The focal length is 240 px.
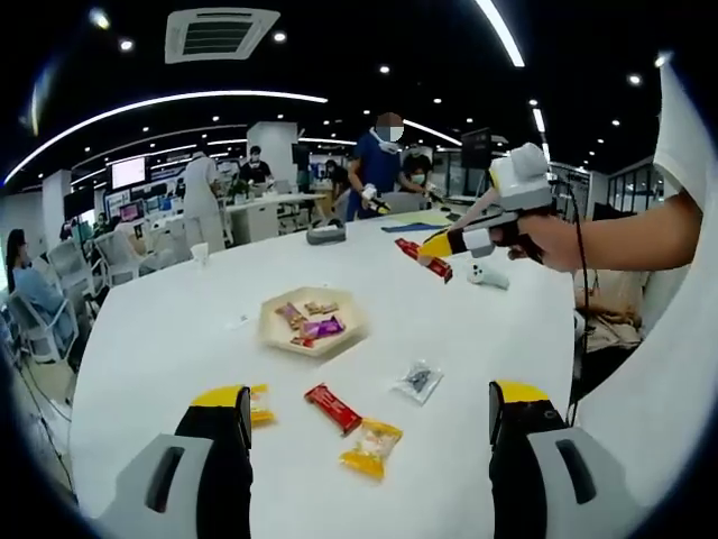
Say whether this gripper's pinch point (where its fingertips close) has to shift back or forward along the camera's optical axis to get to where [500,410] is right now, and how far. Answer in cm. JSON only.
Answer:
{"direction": "back", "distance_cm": 5.0}

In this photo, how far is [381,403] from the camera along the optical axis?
290 mm

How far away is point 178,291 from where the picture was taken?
553 mm

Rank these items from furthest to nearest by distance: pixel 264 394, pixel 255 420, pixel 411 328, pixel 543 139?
pixel 543 139
pixel 411 328
pixel 264 394
pixel 255 420

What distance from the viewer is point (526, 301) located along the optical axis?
533mm

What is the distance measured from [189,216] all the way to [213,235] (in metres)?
0.331

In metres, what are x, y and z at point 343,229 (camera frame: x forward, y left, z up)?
(0.986, 0.091, 0.193)

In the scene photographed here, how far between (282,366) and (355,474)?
210mm

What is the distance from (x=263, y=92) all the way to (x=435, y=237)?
14.075 feet

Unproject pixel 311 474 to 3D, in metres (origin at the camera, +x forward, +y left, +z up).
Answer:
(0.189, 0.060, -0.218)

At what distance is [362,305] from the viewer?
0.528m

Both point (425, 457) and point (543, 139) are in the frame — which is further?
point (543, 139)

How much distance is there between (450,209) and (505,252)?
1146mm

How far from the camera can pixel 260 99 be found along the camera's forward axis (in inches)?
138.12

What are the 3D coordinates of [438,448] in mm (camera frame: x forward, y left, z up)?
(219, -87, -206)

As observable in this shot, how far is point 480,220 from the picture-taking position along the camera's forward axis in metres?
0.261

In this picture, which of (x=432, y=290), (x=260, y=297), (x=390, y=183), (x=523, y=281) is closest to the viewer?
(x=260, y=297)

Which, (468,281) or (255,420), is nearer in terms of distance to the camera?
(255,420)

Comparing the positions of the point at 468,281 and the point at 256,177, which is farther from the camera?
the point at 256,177

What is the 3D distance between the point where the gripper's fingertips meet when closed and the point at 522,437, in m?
0.090

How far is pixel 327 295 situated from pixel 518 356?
41.9 centimetres

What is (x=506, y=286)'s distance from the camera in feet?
1.956

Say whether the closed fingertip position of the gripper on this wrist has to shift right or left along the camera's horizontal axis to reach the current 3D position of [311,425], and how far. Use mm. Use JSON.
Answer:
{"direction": "left", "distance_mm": 66}

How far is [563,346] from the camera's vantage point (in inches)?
13.98

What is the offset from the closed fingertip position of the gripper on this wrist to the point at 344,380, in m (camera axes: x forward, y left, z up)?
(0.205, 0.028, -0.105)

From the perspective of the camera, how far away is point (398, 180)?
169.8 centimetres

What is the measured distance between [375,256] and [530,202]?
63.3 centimetres
